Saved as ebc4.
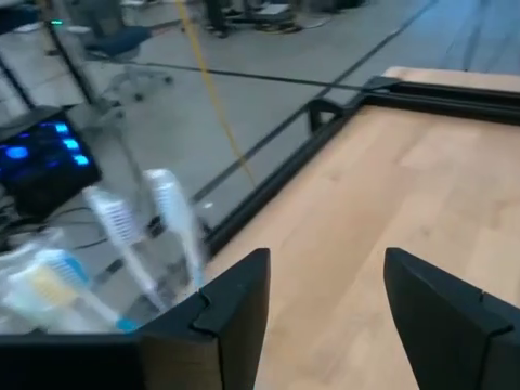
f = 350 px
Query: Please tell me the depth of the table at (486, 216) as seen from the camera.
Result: 37 centimetres
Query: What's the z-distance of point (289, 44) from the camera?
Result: 363 centimetres
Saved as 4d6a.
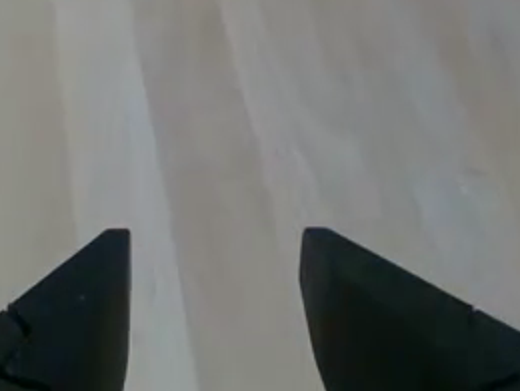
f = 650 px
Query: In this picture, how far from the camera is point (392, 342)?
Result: 8 centimetres
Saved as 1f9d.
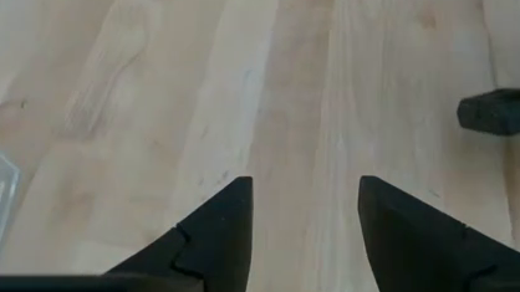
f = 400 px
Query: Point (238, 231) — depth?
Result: 8 centimetres
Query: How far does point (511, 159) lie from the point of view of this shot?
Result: 29 centimetres
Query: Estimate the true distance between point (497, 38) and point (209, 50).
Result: 25 centimetres
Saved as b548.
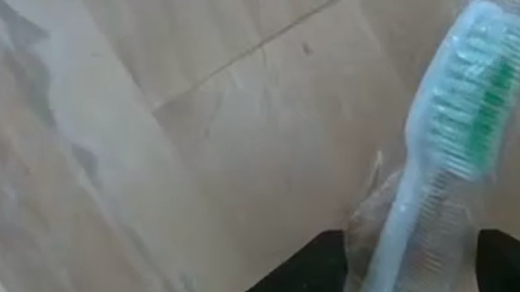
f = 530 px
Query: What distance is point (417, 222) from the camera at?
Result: 10 centimetres
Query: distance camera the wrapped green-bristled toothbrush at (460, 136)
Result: 10 centimetres
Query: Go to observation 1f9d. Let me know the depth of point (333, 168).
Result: 29 centimetres
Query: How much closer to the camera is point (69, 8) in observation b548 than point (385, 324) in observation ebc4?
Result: 20 centimetres
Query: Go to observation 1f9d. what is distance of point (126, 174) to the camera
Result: 28 centimetres
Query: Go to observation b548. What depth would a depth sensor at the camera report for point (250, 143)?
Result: 10 centimetres
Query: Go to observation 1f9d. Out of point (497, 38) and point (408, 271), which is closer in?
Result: Point (408, 271)
